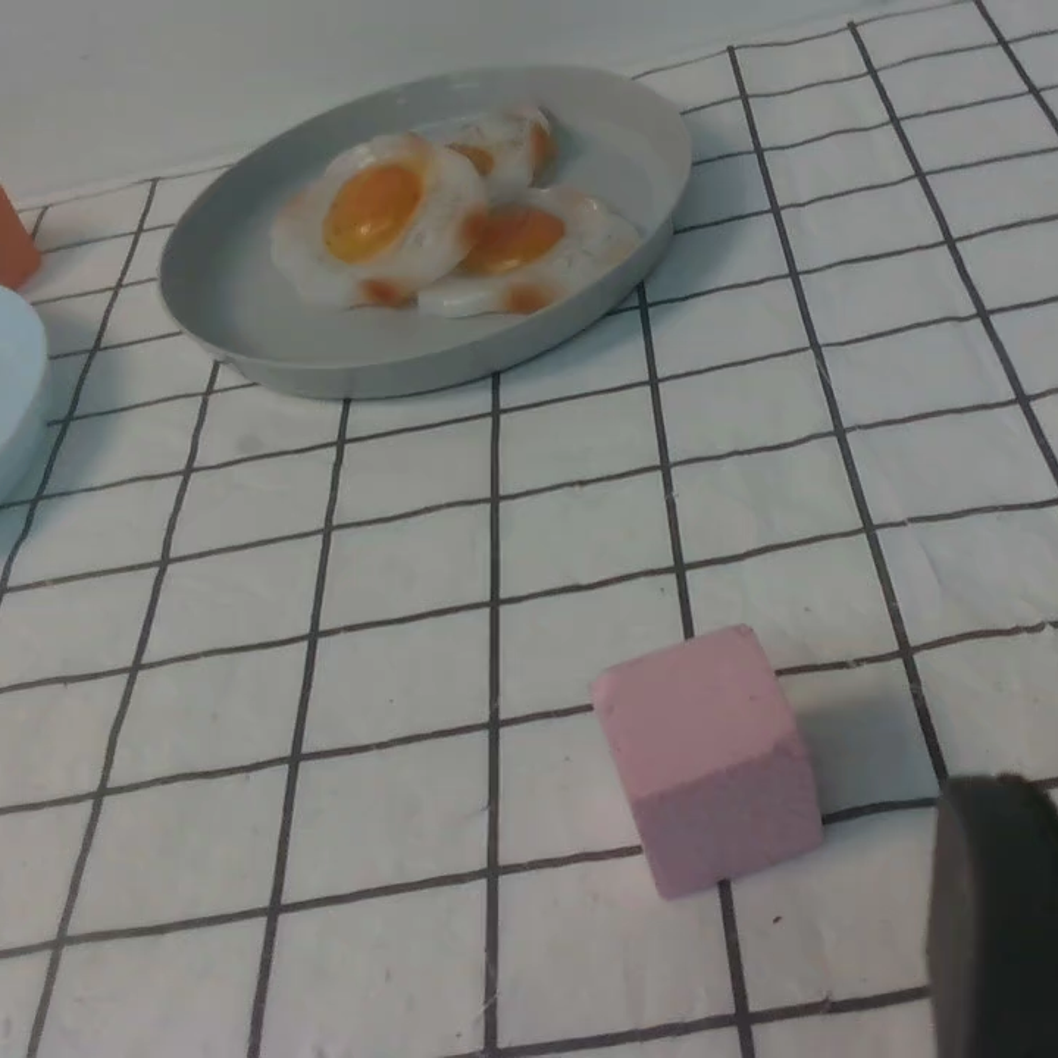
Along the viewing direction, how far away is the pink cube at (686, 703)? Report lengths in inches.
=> ~10.1 in
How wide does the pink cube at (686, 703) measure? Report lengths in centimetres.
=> ~3.4 cm
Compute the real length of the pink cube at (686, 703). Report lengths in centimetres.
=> ~4.7 cm
